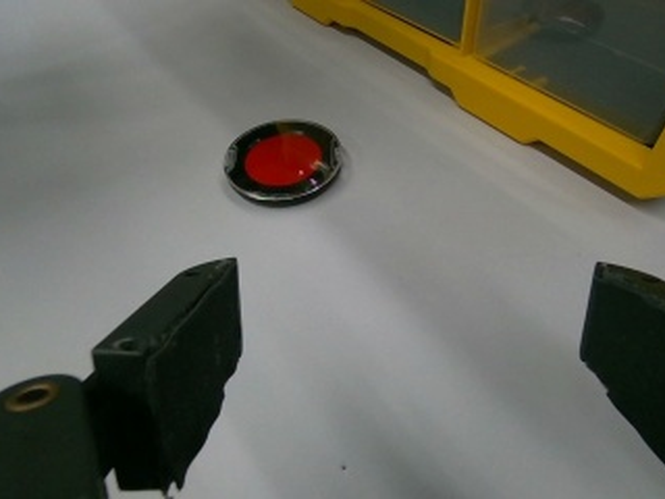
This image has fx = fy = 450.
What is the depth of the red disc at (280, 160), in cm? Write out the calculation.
Real span ≈ 4.0 cm
Endpoints: (246, 160), (321, 160)
Apparent span = 321 - 246 = 75 px
Depth = focal length * real span / apparent span = 450 * 4.0 / 75 = 24.0 cm
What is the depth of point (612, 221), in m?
0.211
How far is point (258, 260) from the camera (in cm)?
20.5
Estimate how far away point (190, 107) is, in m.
0.284
